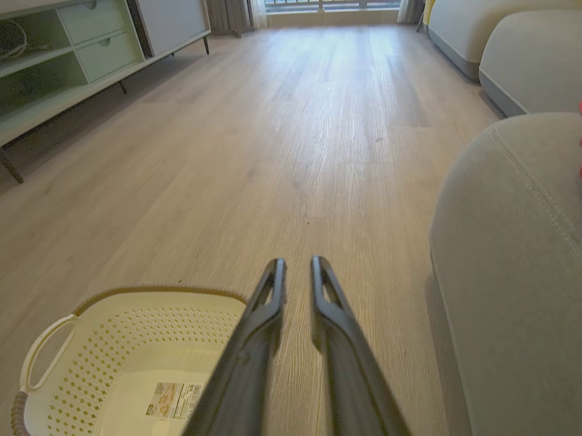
How far from the spot at (x=429, y=88) is the grey seat located at (x=545, y=290)? No need to be exact. Answer: roughly 157 centimetres
From the camera, how far is the spot at (x=14, y=382)? No need to be exact. Answer: roughly 54 centimetres
The grey seat located at (x=545, y=290) is it farther from camera than the spot at (x=511, y=100)? Answer yes or no. Answer: no
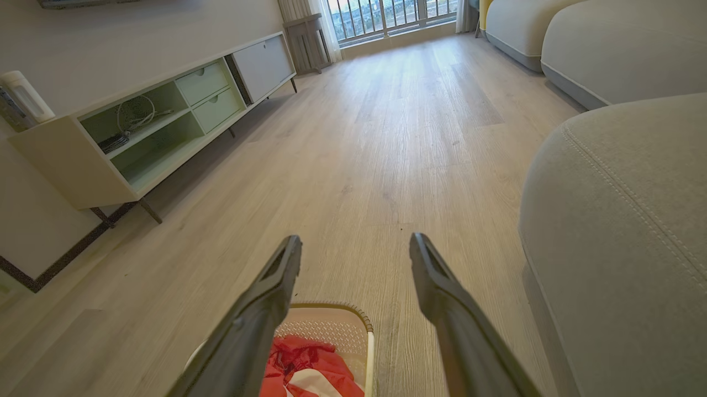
How far from the basket located at (x=337, y=331) is the low pale cabinet located at (x=138, y=133)? No need to be exact. Answer: roughly 126 centimetres
From the camera, how far is the basket located at (x=337, y=331)? No need to be exact. Answer: roughly 50 centimetres
The spot at (x=241, y=182) is it farther from camera than the clothing located at (x=310, y=364)? Answer yes or no. Answer: yes
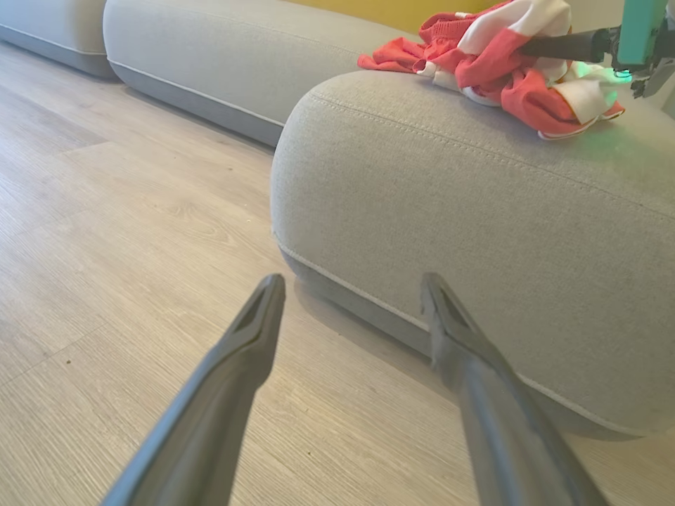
How far from the spot at (x=238, y=53) is the spot at (x=164, y=335)? No need to be exact. Answer: roughly 81 centimetres
From the camera, how far is the rounded grey upholstered seat located at (x=512, y=247)? No need to be exact. Answer: roughly 33 centimetres
The spot at (x=164, y=335) is it farther from camera than the spot at (x=643, y=394)? Answer yes or no. Answer: yes
